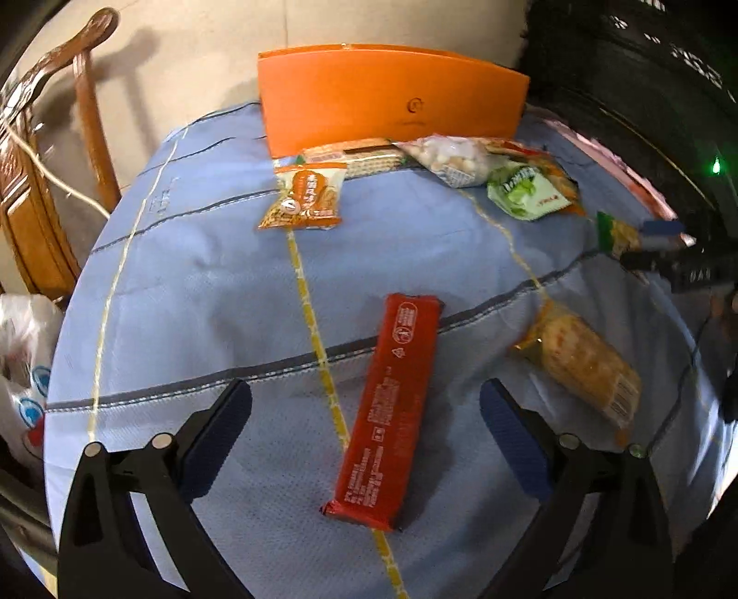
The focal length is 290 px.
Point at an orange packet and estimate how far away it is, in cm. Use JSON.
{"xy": [305, 198], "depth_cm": 19.7}
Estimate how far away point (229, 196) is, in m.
0.21
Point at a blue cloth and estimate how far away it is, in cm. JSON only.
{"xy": [194, 295], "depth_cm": 15.0}
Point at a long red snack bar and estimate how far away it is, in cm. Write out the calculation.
Location: (390, 410)
Edge pixels: (360, 399), (422, 419)
Size in the image = √((422 - 360)² + (419 - 399)²) = 65 px
True size ≈ 2.6 cm
Depth = focal length × true size / size in the image = 290 × 2.6 / 65 = 11.6 cm
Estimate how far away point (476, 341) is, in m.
0.14
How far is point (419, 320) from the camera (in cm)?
13.4
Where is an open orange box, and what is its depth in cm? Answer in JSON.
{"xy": [392, 106], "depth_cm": 24.3}
